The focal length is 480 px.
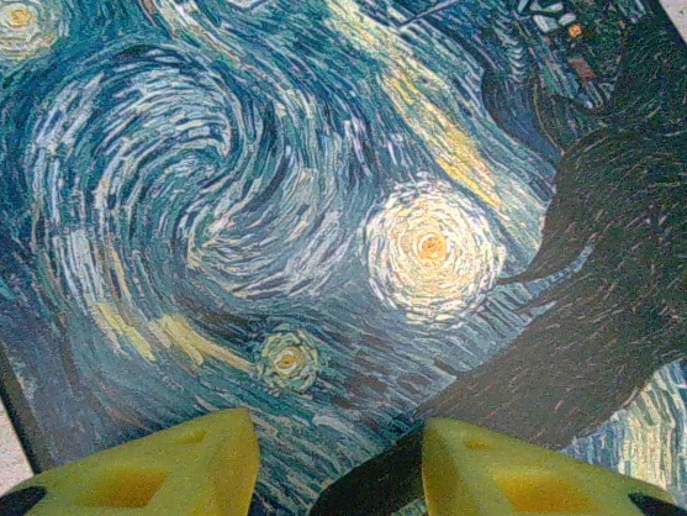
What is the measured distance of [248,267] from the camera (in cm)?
10.2

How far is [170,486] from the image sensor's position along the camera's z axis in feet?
0.209

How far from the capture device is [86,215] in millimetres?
100

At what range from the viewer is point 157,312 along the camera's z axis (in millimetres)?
99

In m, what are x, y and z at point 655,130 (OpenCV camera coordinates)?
(0.075, -0.031, 0.118)

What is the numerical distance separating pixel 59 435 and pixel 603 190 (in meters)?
0.131

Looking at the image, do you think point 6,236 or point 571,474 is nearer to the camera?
point 571,474

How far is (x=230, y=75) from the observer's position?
107 mm

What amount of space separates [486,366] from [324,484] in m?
0.042

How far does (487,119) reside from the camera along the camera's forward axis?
0.113 metres

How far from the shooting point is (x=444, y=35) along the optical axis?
0.378 feet

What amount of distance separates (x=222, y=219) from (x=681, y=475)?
114 millimetres

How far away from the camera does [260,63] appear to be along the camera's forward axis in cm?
10.9

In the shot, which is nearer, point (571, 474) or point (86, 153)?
point (571, 474)

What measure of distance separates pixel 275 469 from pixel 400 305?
43mm

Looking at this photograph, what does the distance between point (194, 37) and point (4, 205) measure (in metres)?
0.055

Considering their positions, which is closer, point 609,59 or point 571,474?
point 571,474

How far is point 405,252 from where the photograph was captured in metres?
0.106

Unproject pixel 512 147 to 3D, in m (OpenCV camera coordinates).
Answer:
(0.039, -0.026, 0.113)

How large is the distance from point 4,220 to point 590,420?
133 millimetres

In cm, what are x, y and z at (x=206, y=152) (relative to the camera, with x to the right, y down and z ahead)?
(-3.0, -2.3, 10.4)
